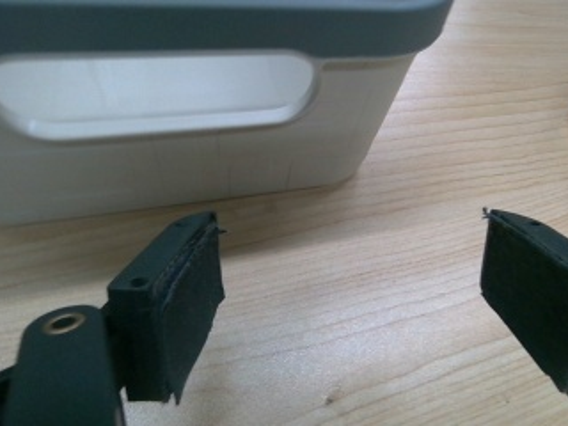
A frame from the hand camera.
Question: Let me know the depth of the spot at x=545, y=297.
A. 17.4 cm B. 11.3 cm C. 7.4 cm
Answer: C

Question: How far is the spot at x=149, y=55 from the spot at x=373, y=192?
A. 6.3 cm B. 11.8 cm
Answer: B

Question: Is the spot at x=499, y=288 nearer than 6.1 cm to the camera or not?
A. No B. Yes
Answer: A

